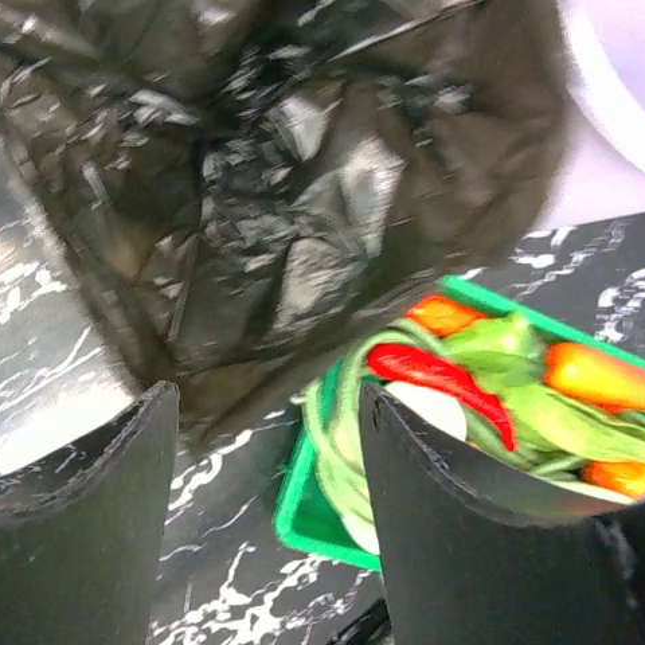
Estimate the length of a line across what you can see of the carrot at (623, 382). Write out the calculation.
Physical size ~ 3.8 cm
Endpoints: (616, 407), (629, 366)
Size in the image = sqrt((629 - 616)**2 + (407 - 366)**2) = 43 px
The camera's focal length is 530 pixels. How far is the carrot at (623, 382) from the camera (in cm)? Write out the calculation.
Distance = focal length * physical size / size in the image = 530 * 3.8 / 43 = 46.8 cm
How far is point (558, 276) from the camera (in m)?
0.536
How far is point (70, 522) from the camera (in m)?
0.069
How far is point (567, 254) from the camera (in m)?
0.540
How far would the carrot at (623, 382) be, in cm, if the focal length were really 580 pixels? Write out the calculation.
Distance = focal length * physical size / size in the image = 580 * 3.8 / 43 = 51.3 cm
